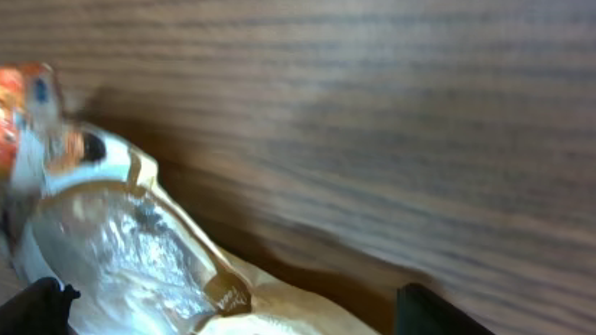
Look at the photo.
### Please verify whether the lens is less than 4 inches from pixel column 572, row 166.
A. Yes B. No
B

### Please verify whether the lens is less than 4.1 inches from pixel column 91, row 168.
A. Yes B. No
B

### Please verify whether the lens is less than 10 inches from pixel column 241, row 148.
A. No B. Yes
B

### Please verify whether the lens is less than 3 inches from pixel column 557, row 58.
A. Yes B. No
B

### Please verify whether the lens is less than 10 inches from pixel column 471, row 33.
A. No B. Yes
B

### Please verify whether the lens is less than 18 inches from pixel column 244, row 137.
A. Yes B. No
A

